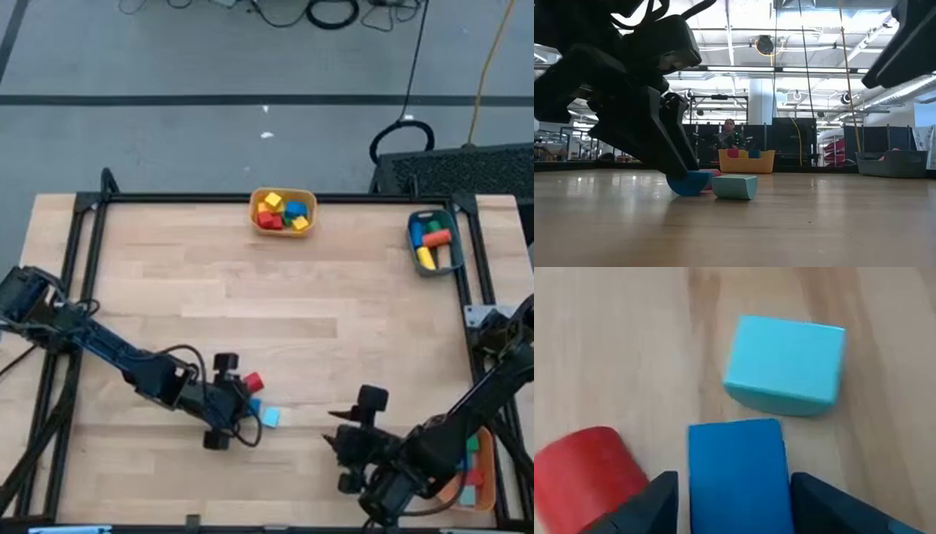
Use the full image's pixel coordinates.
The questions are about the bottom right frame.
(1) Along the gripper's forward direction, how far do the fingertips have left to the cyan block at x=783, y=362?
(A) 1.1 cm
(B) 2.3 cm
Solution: (B)
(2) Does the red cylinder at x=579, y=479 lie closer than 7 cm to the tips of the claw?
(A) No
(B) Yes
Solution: (B)
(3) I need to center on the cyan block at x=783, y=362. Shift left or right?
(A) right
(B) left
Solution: (A)
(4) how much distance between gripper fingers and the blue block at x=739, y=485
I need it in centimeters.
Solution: 0.5 cm
